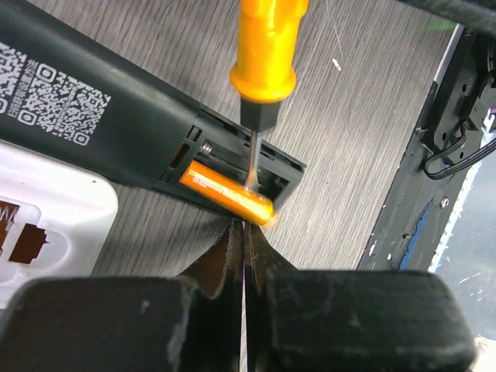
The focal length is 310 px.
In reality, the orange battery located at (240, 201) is 1.0 cm wide.
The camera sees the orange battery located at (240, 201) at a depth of 12.0 cm.
